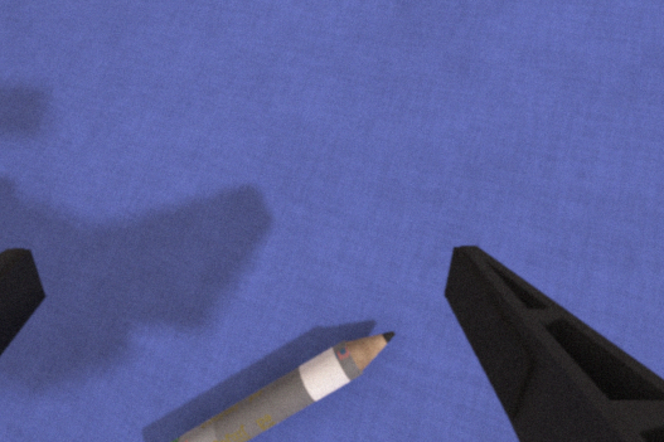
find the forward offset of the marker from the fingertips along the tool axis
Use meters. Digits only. 0.016
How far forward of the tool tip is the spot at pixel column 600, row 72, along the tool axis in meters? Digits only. 0.086
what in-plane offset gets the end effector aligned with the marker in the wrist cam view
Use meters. right by 0.004, down by 0.069
